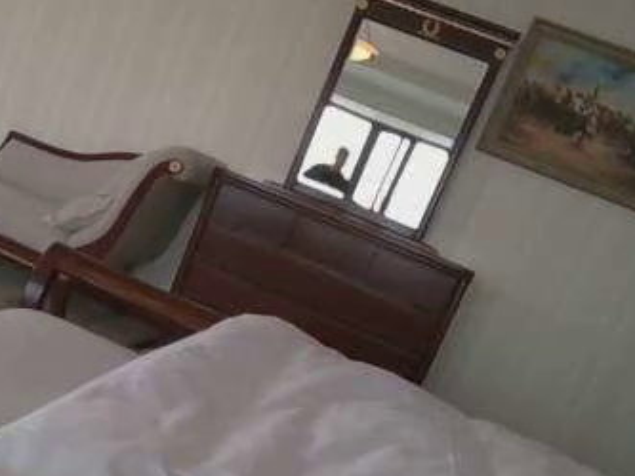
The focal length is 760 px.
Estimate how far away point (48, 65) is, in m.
3.647
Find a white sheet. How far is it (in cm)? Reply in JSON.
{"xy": [275, 456], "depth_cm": 89.6}
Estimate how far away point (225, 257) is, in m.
3.148
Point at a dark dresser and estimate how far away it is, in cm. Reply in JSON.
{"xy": [279, 254], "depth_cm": 309.9}
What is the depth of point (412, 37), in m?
3.269
